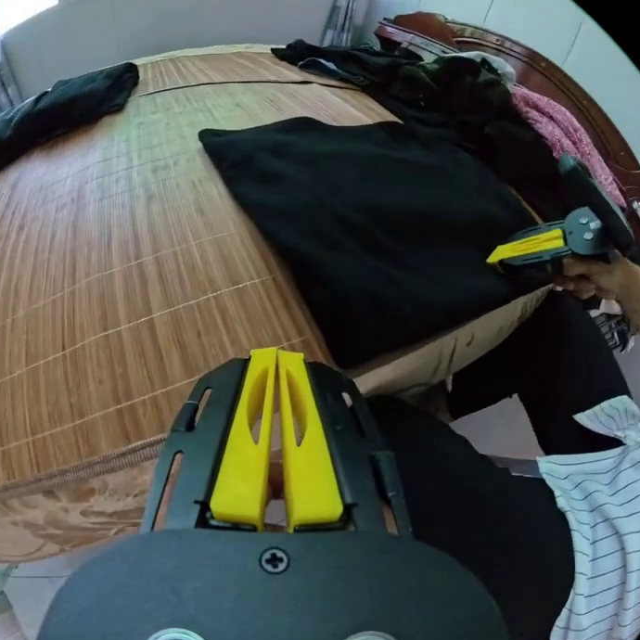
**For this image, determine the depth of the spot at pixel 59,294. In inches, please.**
7.4 inches

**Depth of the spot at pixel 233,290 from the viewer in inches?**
9.4 inches

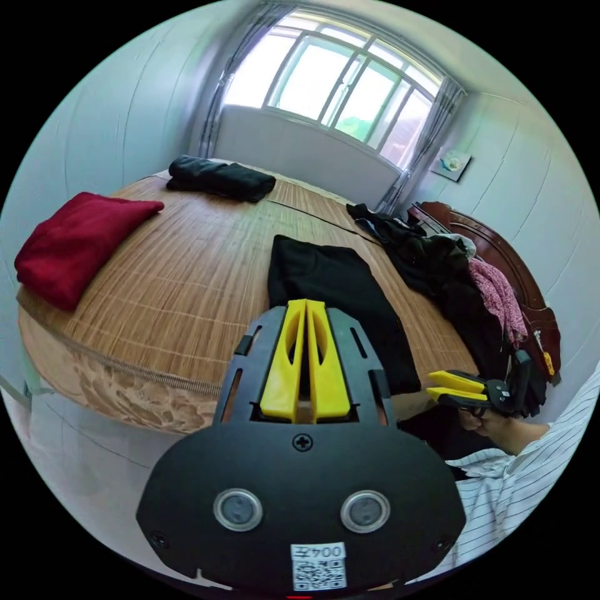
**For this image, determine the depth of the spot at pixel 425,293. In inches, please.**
29.3 inches

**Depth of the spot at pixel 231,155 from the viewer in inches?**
63.9 inches

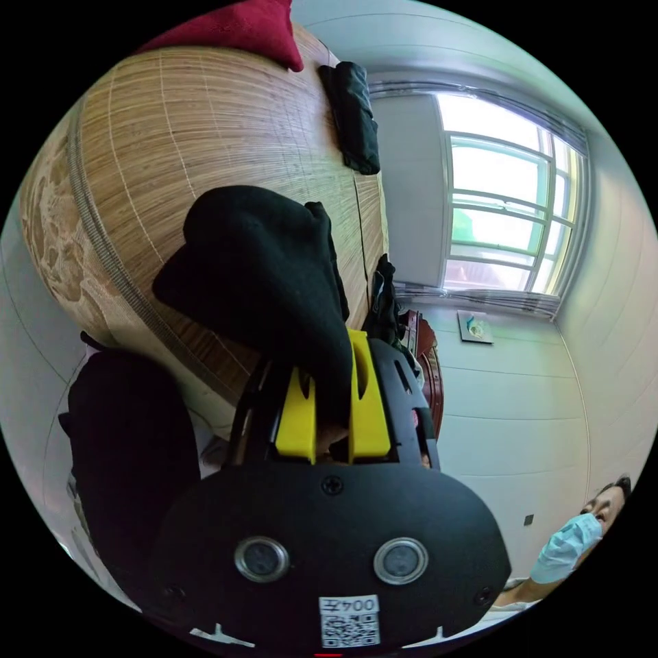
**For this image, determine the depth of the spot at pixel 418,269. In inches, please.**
96.4 inches

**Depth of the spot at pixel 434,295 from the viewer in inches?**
100.4 inches

